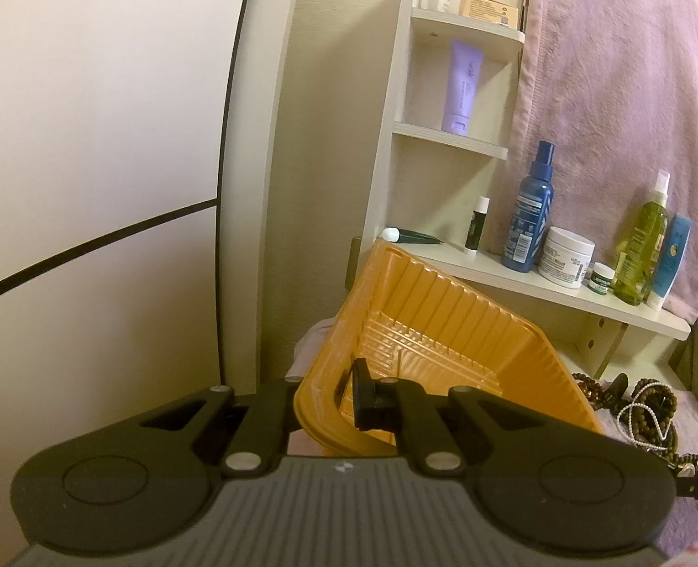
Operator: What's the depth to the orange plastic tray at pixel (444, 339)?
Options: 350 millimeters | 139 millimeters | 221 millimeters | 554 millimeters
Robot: 350 millimeters
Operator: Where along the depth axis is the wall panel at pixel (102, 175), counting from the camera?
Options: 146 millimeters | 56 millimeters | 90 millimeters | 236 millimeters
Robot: 236 millimeters
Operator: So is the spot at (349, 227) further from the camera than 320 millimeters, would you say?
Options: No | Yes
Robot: Yes
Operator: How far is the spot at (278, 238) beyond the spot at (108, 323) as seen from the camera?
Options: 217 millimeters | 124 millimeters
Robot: 217 millimeters
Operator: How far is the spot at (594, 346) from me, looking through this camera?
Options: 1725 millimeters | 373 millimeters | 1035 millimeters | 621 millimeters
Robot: 373 millimeters
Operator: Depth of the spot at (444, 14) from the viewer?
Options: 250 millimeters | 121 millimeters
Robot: 250 millimeters
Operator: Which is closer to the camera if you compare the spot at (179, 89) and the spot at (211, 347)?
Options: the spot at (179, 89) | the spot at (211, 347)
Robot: the spot at (179, 89)
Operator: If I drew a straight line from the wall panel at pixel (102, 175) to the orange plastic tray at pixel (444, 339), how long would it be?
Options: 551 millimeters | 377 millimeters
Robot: 377 millimeters
